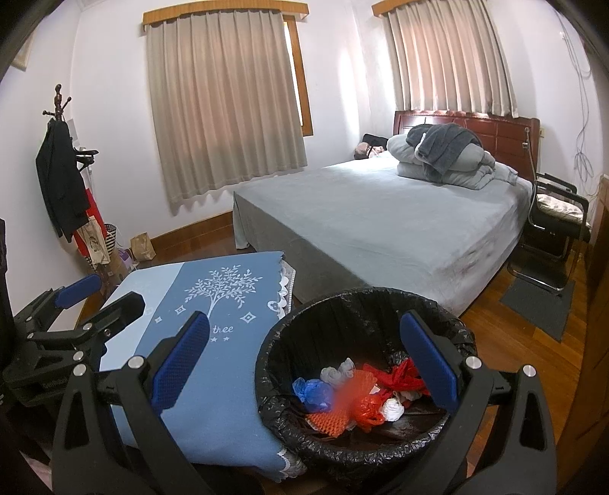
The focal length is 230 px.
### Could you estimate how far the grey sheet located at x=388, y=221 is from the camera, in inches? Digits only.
33.8

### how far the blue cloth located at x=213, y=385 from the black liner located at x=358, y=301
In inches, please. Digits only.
12.1

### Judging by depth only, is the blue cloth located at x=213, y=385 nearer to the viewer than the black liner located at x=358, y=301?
yes

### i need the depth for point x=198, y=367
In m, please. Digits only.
0.342

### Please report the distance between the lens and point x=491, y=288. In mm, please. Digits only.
999

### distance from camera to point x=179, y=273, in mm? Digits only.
636

